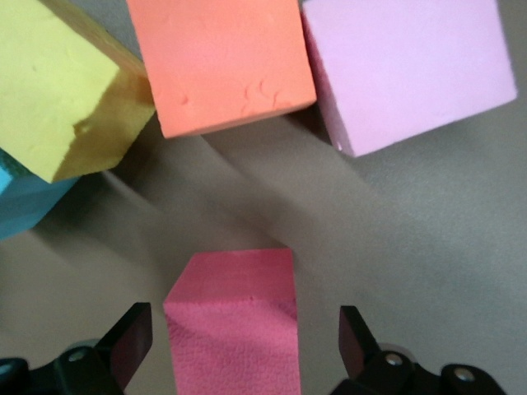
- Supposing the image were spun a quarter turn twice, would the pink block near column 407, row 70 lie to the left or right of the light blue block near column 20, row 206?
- left
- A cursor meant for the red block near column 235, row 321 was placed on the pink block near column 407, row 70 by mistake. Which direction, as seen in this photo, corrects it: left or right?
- left
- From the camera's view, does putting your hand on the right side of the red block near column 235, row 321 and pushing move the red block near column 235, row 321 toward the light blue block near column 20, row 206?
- yes
